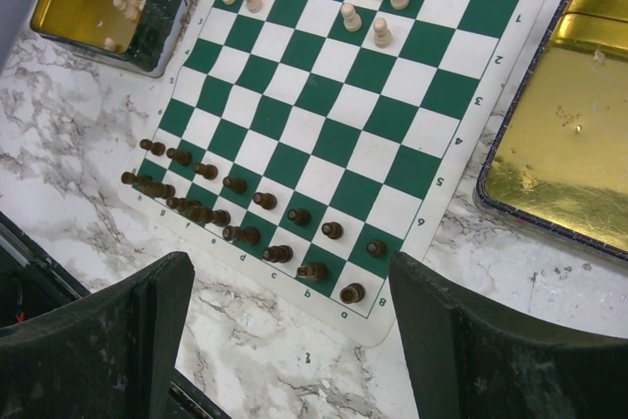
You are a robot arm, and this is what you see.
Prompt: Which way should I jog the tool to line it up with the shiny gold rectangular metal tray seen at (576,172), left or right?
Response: Right

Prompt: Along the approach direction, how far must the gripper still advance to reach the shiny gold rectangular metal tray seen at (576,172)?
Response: 0.119 m

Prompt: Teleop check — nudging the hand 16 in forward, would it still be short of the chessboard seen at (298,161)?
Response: No

